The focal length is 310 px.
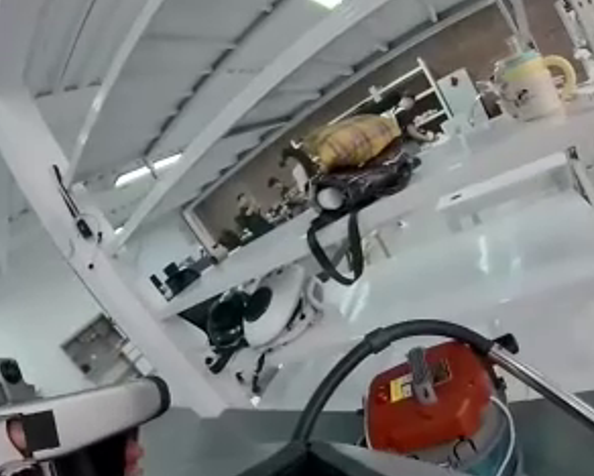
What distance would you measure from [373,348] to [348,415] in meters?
0.721

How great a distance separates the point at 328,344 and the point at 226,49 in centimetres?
138.3

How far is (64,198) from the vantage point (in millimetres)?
1466

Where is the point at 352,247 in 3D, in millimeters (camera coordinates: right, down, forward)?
(147, 23, 799)

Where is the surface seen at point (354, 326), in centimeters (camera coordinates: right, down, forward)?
(21.3, 32.2, 107.4)

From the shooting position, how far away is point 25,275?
3723mm

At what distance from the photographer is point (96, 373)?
389.6 centimetres

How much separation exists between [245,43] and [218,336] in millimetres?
1475

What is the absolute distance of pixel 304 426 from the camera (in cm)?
57.2

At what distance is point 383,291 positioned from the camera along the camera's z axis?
117.9 centimetres

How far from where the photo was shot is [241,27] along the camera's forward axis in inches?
48.36

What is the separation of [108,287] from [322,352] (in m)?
1.209

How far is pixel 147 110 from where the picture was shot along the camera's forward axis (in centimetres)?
139.0

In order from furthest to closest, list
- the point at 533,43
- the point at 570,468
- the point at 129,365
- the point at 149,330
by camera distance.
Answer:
the point at 129,365 → the point at 149,330 → the point at 533,43 → the point at 570,468

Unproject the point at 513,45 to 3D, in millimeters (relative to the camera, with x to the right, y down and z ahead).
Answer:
(541, -516, 642)

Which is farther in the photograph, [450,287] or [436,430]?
[450,287]

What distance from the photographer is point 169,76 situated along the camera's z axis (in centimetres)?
124.1

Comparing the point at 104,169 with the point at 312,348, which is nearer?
the point at 312,348

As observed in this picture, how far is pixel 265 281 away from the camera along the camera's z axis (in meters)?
1.414

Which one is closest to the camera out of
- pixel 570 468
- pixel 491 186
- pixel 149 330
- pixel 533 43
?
pixel 570 468

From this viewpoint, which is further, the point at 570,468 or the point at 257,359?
the point at 257,359

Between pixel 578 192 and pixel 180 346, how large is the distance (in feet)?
6.763

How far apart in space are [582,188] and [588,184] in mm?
28
